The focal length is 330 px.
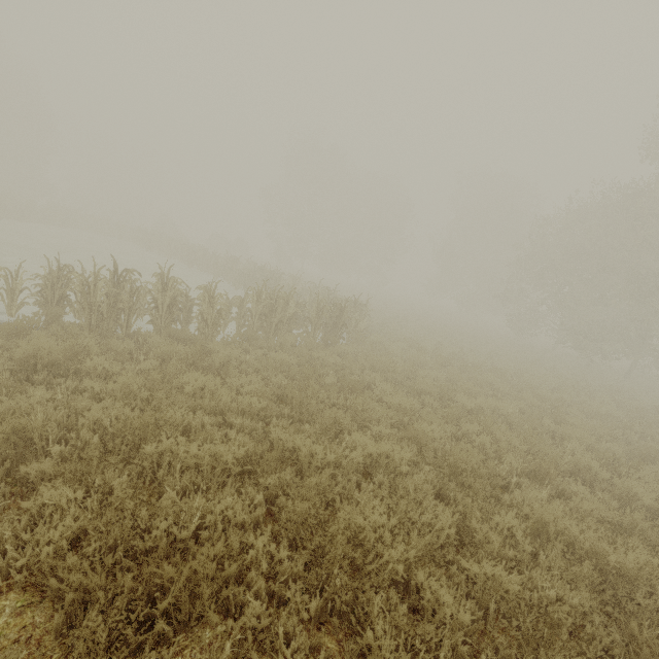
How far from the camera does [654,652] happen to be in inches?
112

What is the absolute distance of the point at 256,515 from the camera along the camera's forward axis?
366cm

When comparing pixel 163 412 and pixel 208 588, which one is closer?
pixel 208 588

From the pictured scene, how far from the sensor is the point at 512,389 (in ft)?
37.7

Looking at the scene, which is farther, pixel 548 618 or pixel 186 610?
pixel 548 618

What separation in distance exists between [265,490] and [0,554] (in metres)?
2.42

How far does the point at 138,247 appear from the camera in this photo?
3130 cm

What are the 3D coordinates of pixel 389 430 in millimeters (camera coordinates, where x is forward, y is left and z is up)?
(6324, -1156, -1947)

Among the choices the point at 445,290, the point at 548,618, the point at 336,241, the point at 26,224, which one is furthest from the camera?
the point at 336,241

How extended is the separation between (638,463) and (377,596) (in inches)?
276

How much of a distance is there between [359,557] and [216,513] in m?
1.48

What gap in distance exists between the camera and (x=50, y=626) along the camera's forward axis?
2473 millimetres

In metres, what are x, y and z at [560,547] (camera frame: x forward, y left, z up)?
(4.07, -2.85, -2.69)

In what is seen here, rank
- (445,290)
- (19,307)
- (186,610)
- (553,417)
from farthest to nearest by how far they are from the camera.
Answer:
(445,290), (553,417), (19,307), (186,610)

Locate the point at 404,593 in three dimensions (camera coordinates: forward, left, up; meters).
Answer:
(3.44, -0.78, -2.76)

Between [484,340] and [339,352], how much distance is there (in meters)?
15.7

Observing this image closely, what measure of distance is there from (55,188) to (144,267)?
3268cm

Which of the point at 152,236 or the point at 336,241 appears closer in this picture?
the point at 152,236

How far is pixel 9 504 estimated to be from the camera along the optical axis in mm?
3326

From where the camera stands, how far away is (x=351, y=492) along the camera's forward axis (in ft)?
14.0

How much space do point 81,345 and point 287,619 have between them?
18.3 ft
